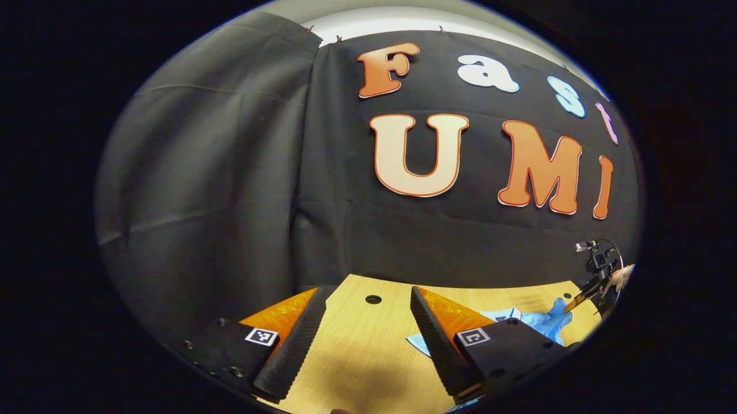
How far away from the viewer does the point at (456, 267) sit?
23.7 in.
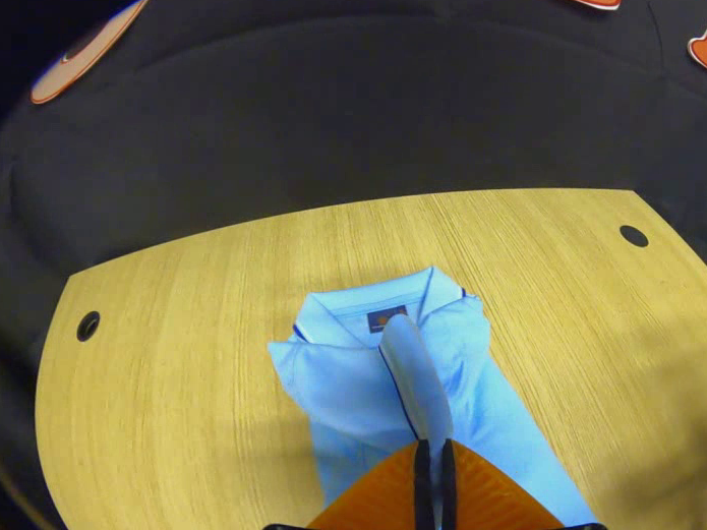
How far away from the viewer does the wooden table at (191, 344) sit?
13.5 in.
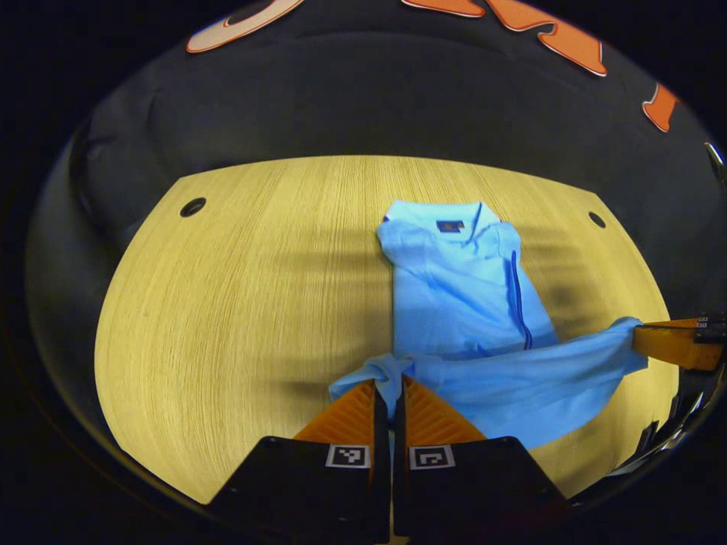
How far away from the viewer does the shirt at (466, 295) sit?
9.5 in.
